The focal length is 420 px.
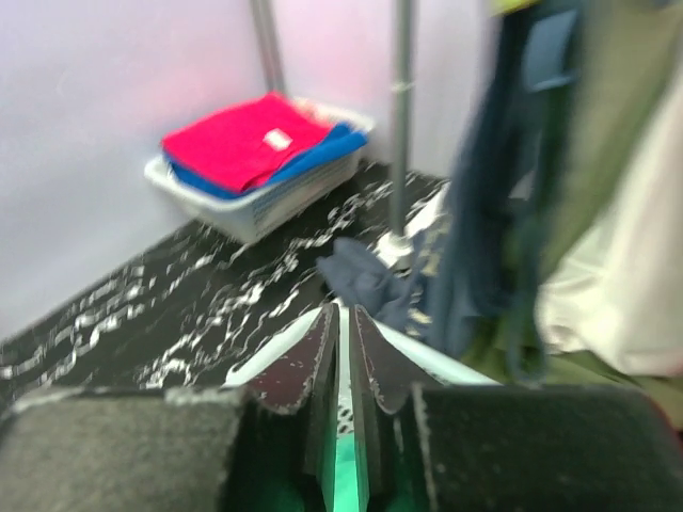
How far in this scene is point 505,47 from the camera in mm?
183

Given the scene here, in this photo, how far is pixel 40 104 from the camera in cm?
56.9

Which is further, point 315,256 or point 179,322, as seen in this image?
point 315,256

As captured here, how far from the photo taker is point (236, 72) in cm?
80.0

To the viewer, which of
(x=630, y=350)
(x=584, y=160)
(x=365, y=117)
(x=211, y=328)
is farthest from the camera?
(x=365, y=117)

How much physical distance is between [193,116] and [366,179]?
1.117 feet

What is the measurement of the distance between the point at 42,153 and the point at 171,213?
0.231 metres

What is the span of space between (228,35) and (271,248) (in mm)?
413

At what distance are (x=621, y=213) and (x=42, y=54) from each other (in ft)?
2.398

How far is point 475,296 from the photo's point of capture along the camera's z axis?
30.0cm

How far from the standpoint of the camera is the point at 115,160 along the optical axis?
67.6 cm

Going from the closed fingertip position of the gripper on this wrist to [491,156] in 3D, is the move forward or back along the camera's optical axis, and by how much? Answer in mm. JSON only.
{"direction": "forward", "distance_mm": 89}

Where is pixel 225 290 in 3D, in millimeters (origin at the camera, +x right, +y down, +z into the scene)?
(-176, 44, 611)

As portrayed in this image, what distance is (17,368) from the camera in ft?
1.758

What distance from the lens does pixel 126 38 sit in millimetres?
629

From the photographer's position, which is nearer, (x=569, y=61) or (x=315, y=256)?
(x=569, y=61)

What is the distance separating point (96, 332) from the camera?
1.872 feet

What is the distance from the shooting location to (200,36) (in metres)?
0.719

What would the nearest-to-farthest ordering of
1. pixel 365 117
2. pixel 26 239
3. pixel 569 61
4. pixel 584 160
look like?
pixel 569 61
pixel 584 160
pixel 26 239
pixel 365 117

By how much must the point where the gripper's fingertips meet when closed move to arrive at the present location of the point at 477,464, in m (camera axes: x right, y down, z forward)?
(0.013, -0.003, -0.115)

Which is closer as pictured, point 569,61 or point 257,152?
point 569,61

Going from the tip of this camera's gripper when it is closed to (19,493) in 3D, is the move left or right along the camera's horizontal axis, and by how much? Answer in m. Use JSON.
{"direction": "left", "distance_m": 0.022}

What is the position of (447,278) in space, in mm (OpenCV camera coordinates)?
(76, 14, 313)

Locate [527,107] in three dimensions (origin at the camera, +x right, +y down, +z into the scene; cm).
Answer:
(8.7, -7.3, 19.8)

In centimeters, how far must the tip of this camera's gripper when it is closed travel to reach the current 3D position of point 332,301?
41.3

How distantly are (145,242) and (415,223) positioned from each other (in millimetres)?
465

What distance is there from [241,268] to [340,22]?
45.7cm
